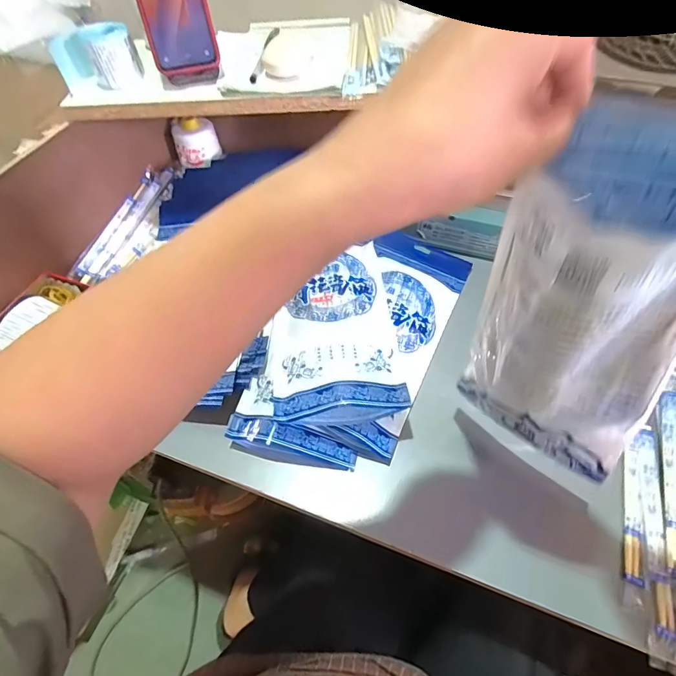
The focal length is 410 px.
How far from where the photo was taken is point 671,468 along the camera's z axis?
1.334 ft

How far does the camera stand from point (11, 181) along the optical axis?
502 millimetres

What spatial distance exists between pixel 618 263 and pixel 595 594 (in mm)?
327

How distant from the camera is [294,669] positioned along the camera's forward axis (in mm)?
397

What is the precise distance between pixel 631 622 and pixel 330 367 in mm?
342

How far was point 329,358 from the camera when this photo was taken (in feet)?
1.447

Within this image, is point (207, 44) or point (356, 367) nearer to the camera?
point (356, 367)

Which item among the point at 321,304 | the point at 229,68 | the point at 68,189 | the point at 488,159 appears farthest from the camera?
the point at 68,189

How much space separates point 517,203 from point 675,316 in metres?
0.109

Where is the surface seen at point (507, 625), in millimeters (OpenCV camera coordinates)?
(190, 323, 465)

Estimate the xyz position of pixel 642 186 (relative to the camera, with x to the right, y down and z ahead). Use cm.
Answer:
(12.8, -6.4, 17.4)

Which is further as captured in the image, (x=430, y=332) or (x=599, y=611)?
(x=430, y=332)

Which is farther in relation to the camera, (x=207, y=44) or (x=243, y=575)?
(x=243, y=575)

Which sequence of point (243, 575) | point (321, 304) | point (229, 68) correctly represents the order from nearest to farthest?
point (321, 304) → point (229, 68) → point (243, 575)

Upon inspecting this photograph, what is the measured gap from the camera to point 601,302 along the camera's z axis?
21.7cm

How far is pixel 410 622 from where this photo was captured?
487 mm

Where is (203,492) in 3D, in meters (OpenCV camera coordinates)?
(-0.262, 0.301, 0.805)

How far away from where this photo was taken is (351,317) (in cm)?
48.3

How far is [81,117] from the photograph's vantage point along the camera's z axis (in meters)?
0.524

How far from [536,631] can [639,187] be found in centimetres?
49.8

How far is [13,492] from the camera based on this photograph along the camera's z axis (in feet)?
0.600

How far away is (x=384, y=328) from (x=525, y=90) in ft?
1.140

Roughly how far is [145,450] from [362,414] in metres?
0.249
